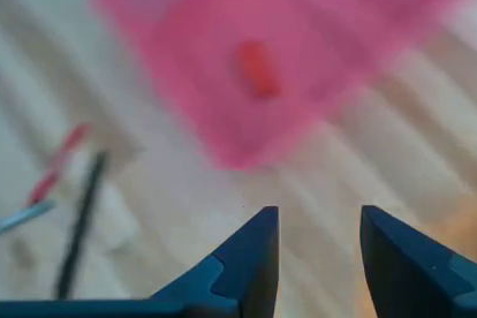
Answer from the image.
Input: How far across, left or right, is the grey-blue crayon at <2, 226> from the jaws?
Output: left by 28.4 cm
Input: Looking down the gripper's axis, how far ahead of the tips is the grey-blue crayon at <2, 226>?
Output: around 21.0 cm
